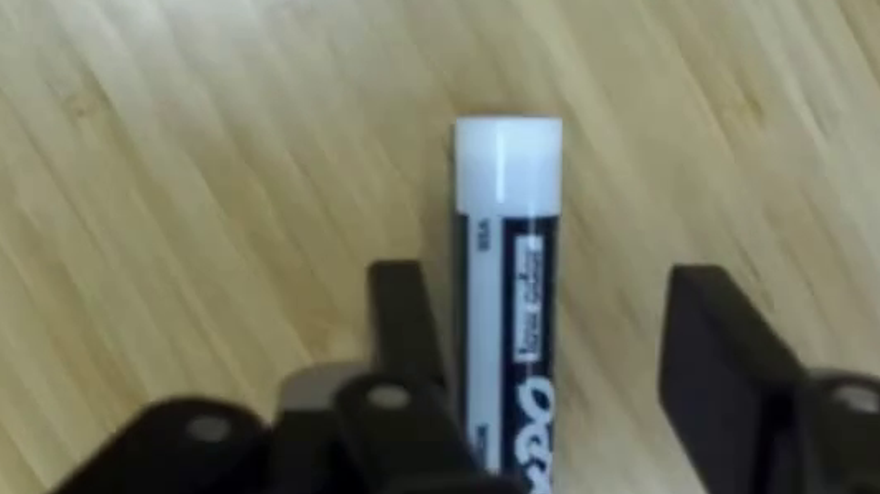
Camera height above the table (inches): 8.6
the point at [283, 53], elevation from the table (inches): 0.0
